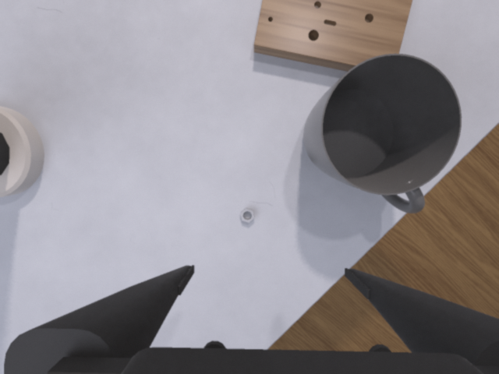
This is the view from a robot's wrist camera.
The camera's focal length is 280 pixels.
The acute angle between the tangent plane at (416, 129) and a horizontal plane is 88°.
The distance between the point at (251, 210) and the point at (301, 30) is 17.0cm.
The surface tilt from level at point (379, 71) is 89°.
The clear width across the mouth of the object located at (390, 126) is 8.9cm.
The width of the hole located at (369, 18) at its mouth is 0.8cm.
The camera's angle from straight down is 7°.
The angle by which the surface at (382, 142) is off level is 0°.
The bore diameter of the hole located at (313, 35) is 0.9cm.
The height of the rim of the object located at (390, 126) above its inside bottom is 8.4cm.
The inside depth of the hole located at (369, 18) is 0.7cm.
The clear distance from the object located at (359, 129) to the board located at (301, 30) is 1.5cm.
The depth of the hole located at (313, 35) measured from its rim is 1.3cm.
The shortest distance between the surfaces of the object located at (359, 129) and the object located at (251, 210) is 7.5cm.
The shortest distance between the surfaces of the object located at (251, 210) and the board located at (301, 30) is 14.8cm.
